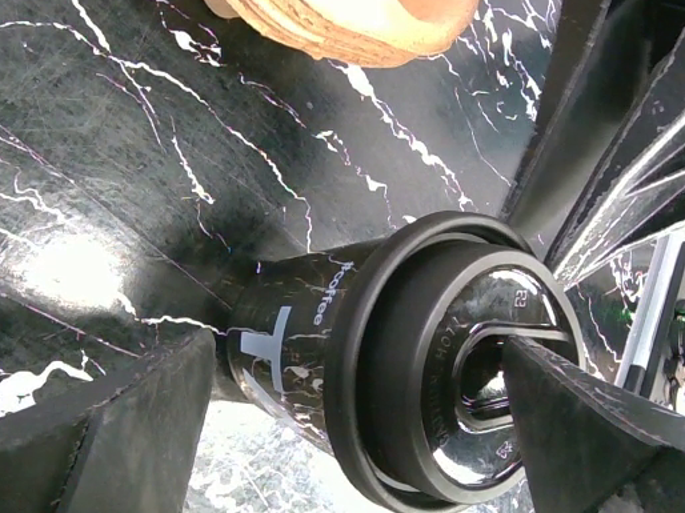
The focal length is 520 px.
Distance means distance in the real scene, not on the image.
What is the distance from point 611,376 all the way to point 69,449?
0.455 m

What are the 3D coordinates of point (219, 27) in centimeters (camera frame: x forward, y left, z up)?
(20.7, 4.8, 8.9)

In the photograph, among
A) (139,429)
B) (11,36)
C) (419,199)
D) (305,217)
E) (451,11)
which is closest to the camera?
(139,429)

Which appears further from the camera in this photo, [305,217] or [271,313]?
[305,217]

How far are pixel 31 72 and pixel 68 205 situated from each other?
4.2 cm

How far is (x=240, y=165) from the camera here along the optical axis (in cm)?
21.3

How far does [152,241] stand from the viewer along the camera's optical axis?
19.0 cm

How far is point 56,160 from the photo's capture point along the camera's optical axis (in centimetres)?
17.1

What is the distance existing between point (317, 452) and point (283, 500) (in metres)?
0.025

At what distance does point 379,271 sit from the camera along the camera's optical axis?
0.432 ft

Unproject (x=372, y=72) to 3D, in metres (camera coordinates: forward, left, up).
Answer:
(0.258, -0.015, 0.090)

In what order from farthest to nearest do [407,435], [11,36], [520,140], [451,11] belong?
[520,140] → [451,11] → [11,36] → [407,435]

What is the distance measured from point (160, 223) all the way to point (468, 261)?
0.379 feet

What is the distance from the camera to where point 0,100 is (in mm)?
162

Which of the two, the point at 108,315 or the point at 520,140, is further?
the point at 520,140

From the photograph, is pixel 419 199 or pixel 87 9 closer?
pixel 87 9

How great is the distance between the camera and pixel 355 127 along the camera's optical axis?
0.251 m

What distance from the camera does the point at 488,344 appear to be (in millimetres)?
138

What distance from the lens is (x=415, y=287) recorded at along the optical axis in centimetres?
13.0

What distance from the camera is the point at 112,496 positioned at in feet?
0.288

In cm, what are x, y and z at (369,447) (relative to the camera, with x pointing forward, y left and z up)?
(12.8, -0.7, -4.8)

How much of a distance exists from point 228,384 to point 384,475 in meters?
0.096

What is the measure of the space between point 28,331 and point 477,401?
0.453 ft
